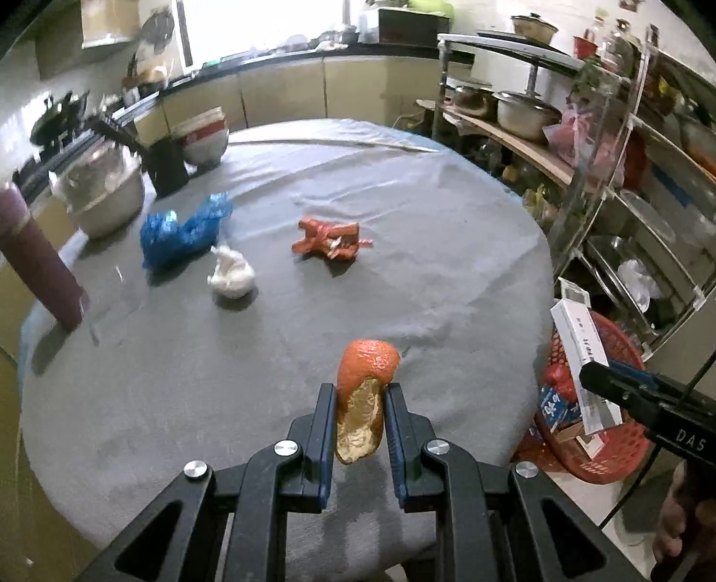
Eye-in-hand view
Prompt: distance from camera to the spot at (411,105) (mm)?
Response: 1411 millimetres.

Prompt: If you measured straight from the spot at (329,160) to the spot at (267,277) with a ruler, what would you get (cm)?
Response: 28.2 centimetres.

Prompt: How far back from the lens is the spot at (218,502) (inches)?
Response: 2.2 inches.

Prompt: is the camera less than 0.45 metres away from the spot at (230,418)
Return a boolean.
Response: True

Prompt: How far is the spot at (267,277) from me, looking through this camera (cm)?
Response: 29.6 centimetres.

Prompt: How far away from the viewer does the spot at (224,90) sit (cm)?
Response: 111.6 centimetres.

